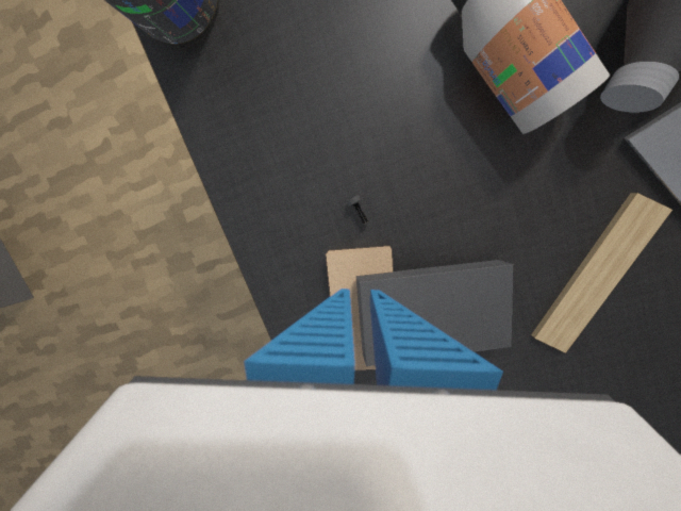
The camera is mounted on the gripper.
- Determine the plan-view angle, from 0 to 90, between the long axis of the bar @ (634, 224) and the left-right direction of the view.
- 65 degrees.
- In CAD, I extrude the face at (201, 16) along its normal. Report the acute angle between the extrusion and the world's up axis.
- 90 degrees.
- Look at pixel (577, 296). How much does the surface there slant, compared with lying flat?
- 0 degrees.
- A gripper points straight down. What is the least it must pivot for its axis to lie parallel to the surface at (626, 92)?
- 0 degrees.
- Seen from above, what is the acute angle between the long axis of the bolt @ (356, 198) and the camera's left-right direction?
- 60 degrees.
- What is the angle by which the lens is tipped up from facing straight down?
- 12 degrees.
